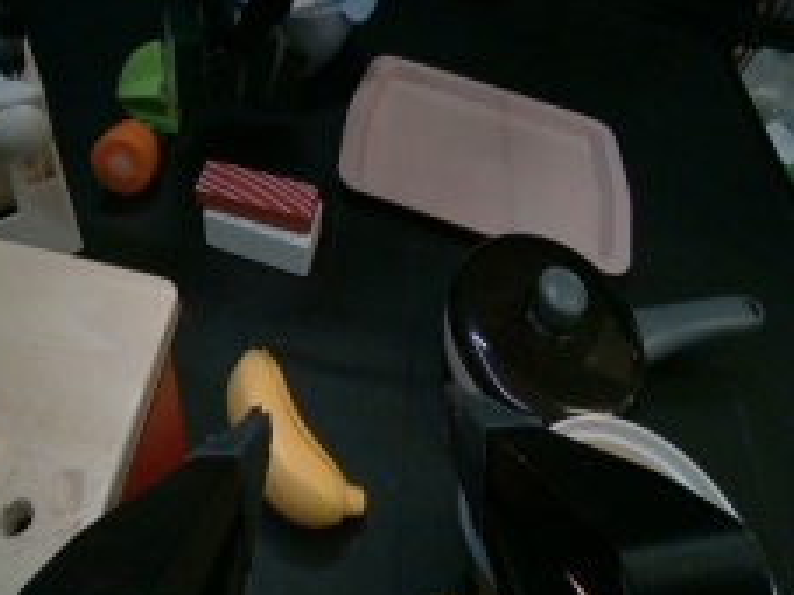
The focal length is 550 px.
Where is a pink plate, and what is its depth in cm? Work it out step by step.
Pixel: (491, 159)
Opposite edges: (349, 117), (630, 204)
Apparent span = √((630 − 349)² + (204 − 117)²) = 294 px
Real span ≈ 24.2 cm
Depth = focal length × real span ÷ apparent span = 550 × 24.2 ÷ 294 = 45.3 cm
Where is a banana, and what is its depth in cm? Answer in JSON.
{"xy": [299, 439], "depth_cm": 28.2}
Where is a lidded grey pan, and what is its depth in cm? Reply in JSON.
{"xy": [564, 330], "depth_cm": 30.7}
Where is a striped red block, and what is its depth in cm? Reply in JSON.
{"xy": [260, 211], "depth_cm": 36.7}
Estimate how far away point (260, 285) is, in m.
0.377
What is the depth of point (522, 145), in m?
0.491
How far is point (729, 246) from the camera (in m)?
0.460
